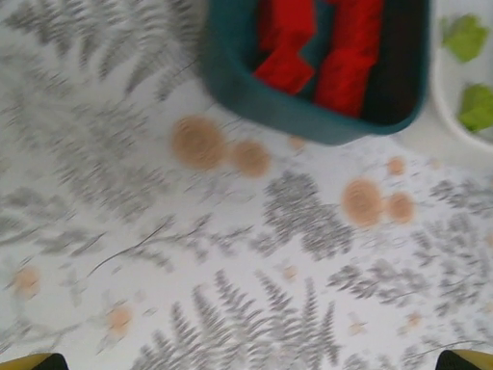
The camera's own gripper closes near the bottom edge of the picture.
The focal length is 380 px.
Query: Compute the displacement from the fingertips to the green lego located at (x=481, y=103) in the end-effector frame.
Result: Right: 22.9 cm, up: 2.6 cm and forward: 31.1 cm
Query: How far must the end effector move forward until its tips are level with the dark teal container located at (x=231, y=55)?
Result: 16.2 cm
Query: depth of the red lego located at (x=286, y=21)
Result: 26.8 cm
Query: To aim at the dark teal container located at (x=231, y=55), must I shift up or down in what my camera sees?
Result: Up
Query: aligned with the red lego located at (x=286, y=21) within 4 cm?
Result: No
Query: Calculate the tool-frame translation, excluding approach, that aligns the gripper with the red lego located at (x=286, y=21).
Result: Right: 2.8 cm and up: 9.1 cm
